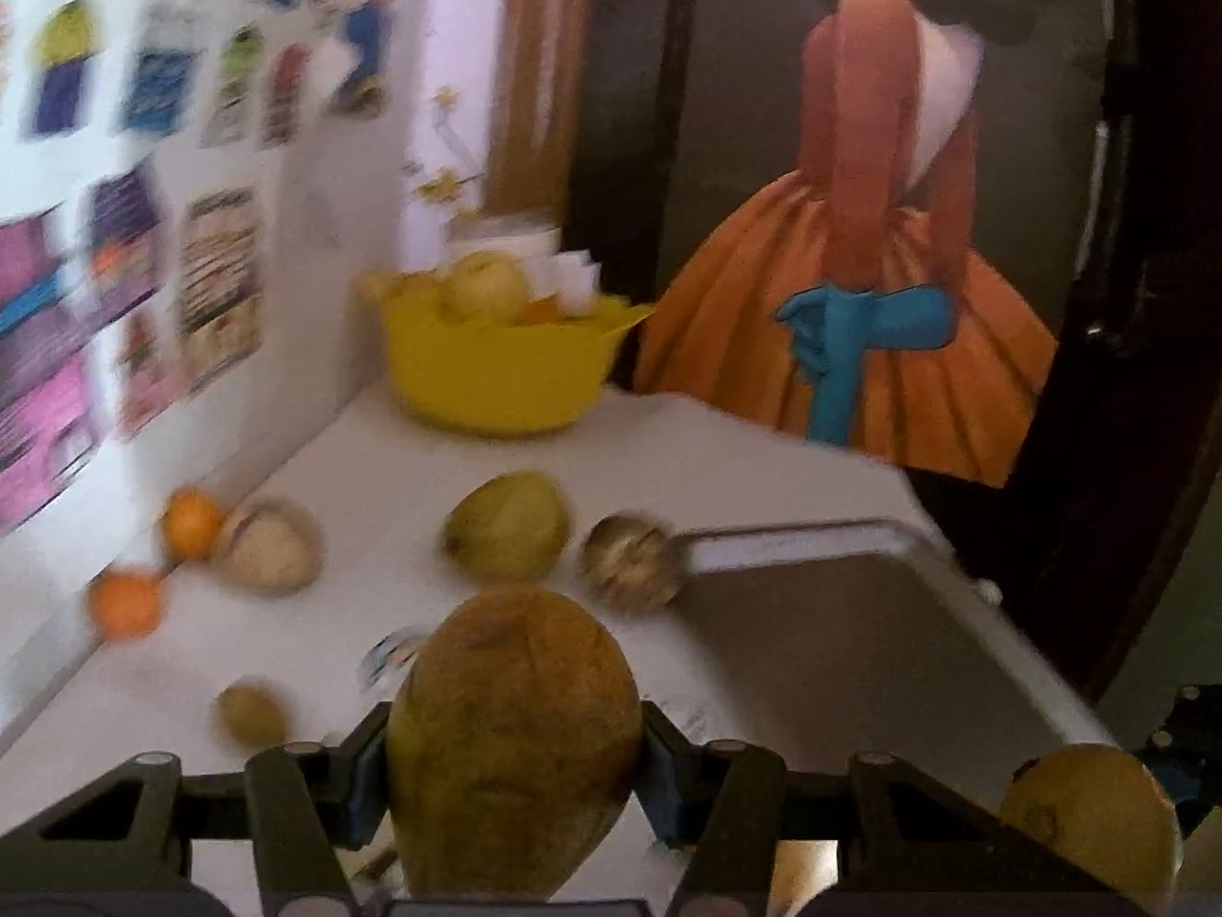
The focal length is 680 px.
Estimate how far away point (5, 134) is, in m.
0.140
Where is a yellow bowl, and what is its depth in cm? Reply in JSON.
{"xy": [479, 378], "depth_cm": 44.8}
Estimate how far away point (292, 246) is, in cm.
37.1
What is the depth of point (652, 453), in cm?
51.4
